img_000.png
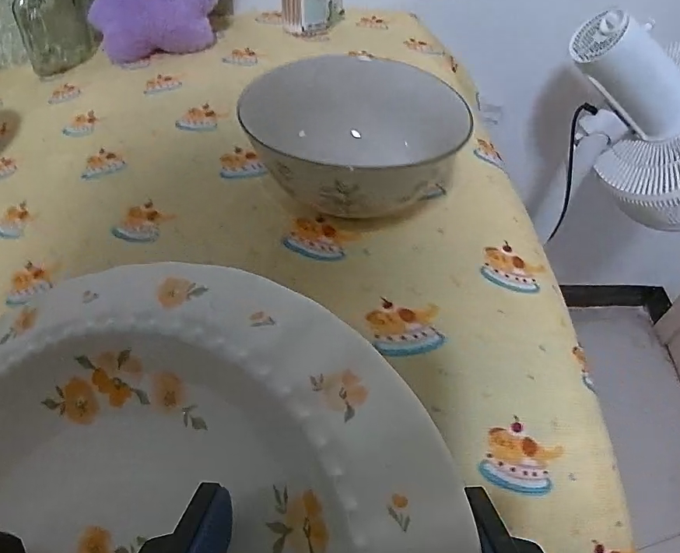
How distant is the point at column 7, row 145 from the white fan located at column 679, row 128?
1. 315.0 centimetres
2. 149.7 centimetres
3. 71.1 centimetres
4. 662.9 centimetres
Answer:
3
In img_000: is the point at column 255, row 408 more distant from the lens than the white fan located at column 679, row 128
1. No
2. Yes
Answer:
1
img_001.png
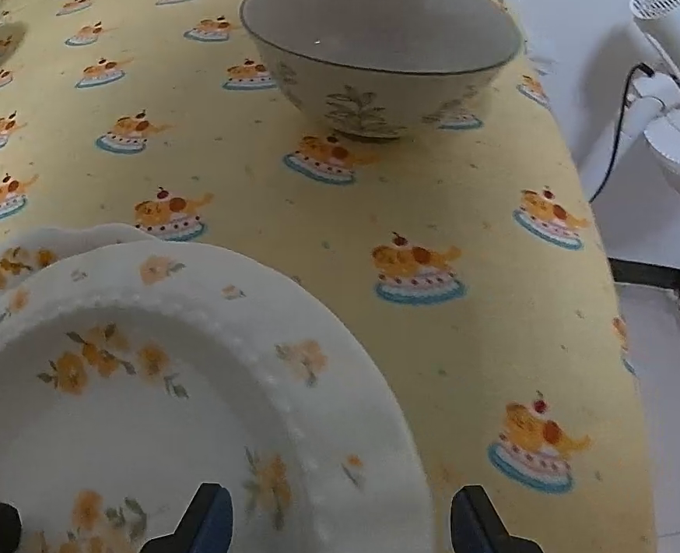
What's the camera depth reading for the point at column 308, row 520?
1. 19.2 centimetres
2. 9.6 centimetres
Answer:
2
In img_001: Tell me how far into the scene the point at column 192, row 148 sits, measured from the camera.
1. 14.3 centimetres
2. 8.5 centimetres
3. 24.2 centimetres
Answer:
3
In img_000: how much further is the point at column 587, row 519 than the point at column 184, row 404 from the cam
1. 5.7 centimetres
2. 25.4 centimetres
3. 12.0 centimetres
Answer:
1
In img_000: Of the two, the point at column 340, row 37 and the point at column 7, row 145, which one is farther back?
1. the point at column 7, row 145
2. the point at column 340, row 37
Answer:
2
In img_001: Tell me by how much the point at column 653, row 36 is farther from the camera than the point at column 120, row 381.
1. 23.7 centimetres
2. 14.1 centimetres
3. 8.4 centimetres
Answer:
1
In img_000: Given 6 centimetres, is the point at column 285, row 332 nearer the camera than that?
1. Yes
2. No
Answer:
2
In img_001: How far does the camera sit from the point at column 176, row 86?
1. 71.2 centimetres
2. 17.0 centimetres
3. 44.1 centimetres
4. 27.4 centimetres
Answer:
4
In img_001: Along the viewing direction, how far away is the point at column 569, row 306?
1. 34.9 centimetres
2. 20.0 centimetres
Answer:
2
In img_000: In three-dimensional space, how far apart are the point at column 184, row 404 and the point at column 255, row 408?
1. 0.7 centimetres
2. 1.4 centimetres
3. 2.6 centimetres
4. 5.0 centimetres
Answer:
3
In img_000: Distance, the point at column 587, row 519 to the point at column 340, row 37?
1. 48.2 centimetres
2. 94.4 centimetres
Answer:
1
